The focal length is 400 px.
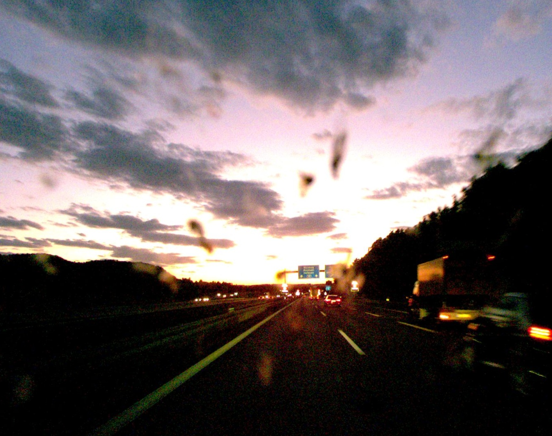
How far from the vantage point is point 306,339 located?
12498 millimetres

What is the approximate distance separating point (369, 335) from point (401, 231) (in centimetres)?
6528

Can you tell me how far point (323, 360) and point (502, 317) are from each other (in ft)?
12.8

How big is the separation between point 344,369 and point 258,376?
1784mm

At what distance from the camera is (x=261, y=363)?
8394 millimetres

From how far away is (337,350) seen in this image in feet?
32.8

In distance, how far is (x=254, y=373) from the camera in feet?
23.8

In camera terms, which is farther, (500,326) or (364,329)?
(364,329)

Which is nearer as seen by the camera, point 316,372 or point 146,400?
point 146,400

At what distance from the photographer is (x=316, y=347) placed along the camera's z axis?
1049 cm

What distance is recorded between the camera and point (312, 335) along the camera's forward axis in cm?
1387

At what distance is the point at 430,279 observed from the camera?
17.5m

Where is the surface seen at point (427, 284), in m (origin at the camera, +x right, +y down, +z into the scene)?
(6.94, 2.96, 17.74)

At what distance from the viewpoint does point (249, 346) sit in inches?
437

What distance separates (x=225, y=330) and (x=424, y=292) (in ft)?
30.7

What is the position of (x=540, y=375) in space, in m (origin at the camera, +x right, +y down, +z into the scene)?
(3.55, 2.05, 4.89)

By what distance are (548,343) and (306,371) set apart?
13.3ft

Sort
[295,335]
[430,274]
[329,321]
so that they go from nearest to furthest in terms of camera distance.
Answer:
[295,335], [430,274], [329,321]

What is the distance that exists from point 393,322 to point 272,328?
7120mm

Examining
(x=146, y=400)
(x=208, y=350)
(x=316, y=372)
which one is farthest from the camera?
(x=208, y=350)

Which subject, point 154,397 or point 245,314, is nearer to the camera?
point 154,397

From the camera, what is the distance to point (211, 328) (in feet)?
50.3

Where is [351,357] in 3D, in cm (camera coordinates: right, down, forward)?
(177, 318, 888)
